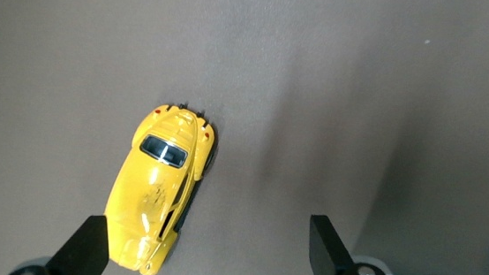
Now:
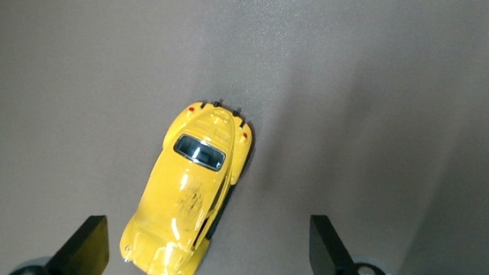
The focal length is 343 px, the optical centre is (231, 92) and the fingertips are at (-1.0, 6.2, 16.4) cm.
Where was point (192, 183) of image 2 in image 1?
[157, 179]
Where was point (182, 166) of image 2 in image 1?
[148, 164]
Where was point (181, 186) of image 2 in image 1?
[149, 182]
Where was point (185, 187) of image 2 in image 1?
[152, 183]
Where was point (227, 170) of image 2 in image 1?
[189, 167]
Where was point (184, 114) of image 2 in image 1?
[151, 116]
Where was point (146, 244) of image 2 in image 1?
[117, 237]
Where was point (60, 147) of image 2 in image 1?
[38, 148]
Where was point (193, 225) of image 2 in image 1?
[158, 217]
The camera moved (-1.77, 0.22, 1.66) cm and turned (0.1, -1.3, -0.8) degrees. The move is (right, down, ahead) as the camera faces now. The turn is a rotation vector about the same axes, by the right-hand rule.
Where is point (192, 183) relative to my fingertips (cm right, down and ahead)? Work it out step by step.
Match in image 1: (157, 179)
Lens distortion: small
With the camera's turn undone = (157, 179) rotated by (-0.1, 1.3, 0.8) degrees = (164, 178)
Shift in x = 164 - 192 = -28 px
Pixels from centre = 164 - 231 = -67 px
Depth = (focal length * move right - pixels from centre * move ahead) / shift = (343 * (-1.77) - (-67) * 1.66) / (-28) = (-607.11 - (-111.22)) / (-28) = -495.89 / (-28) = 17.7 cm
Right of the camera = (x - centre x) * depth / focal length = (192 - 231) * 17.7 / 343 = -2.0 cm
Down from the camera = (y - centre y) * depth / focal length = (183 - 92) * 17.7 / 343 = 4.7 cm
Offset = (right, down, depth) - fingertips = (-2.0, 4.7, 17.7) - (-1.0, 6.2, 16.4) = (-1.0, -1.5, 1.3) cm
Between the fingers? maybe
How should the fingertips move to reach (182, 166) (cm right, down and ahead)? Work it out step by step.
Match in image 1: (148, 164)
Lens distortion: small
With the camera's turn undone = (148, 164) rotated by (-0.1, 1.3, 0.8) degrees = (155, 163)
Shift in x = 155 - 182 = -27 px
Pixels from centre = 155 - 231 = -76 px
Depth = (focal length * move right - pixels from centre * move ahead) / shift = (343 * (-1.77) - (-76) * 1.66) / (-27) = (-607.11 - (-126.16)) / (-27) = -480.95 / (-27) = 17.8 cm
Right of the camera = (x - centre x) * depth / focal length = (182 - 231) * 17.8 / 343 = -2.5 cm
Down from the camera = (y - centre y) * depth / focal length = (166 - 92) * 17.8 / 343 = 3.8 cm
Offset = (right, down, depth) - fingertips = (-2.5, 3.8, 17.8) - (-1.0, 6.2, 16.4) = (-1.5, -2.4, 1.4) cm
Between the fingers? no
